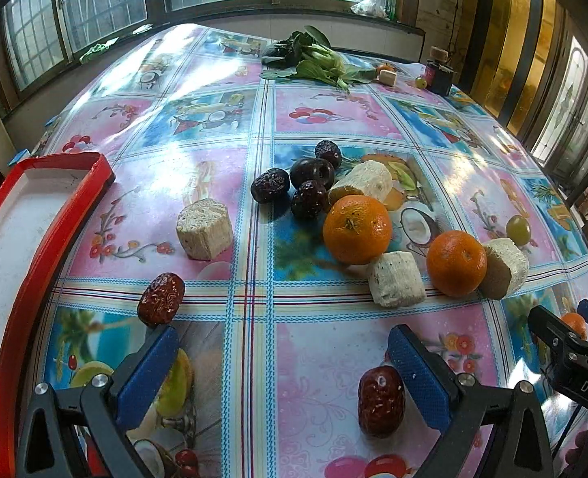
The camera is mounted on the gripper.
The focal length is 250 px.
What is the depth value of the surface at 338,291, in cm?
approximately 12.6 cm
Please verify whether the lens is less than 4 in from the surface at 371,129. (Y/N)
N
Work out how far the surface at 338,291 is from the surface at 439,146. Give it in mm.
approximately 207 mm
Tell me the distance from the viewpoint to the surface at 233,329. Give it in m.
approximately 0.111 m
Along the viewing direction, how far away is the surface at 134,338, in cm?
approximately 10.3 cm
